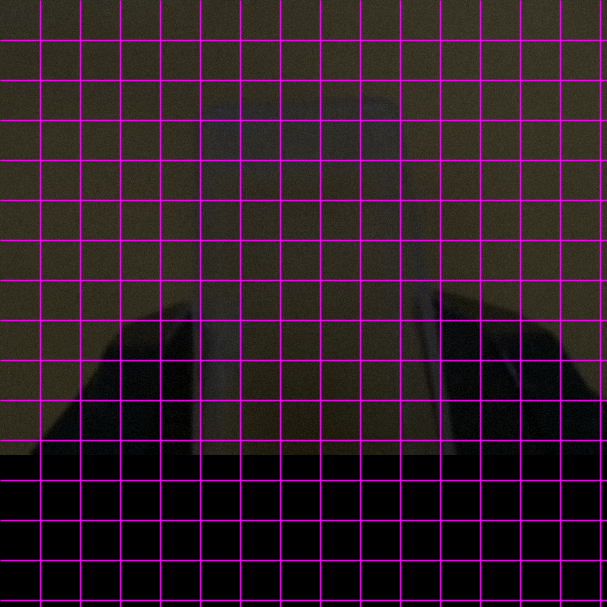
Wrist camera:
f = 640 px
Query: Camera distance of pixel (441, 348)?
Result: About 8.8 centimeters
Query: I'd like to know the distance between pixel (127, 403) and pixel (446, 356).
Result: About 4.2 centimeters
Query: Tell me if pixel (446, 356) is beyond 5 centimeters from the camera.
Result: Yes
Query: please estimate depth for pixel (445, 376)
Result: About 8.5 centimeters
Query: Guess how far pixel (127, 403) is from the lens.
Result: About 6.5 centimeters
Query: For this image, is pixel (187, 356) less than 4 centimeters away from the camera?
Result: No
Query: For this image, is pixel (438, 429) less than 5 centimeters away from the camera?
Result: No
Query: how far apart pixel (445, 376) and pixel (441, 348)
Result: About 0.4 centimeters
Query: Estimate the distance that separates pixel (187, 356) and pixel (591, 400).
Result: About 4.5 centimeters
